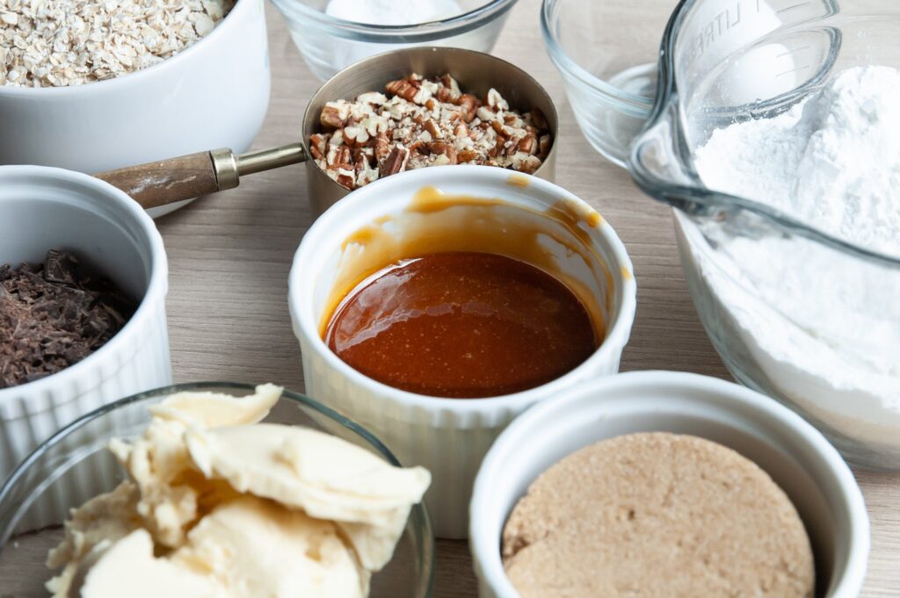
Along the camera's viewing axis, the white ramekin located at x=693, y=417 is 42.0 cm out.
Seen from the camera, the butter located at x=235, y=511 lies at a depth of 38.7 cm.
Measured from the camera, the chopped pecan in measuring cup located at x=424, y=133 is 51.6 cm away.
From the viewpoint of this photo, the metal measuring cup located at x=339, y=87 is 53.0 cm away.
